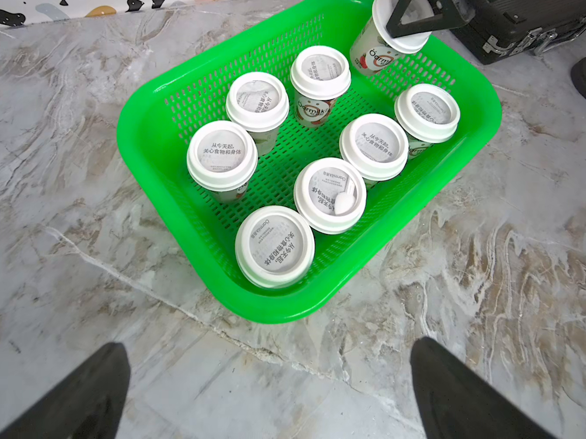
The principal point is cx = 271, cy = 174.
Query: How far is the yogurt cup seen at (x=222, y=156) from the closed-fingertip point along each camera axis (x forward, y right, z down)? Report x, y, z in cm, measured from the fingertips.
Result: 20.5, -4.7, -8.0
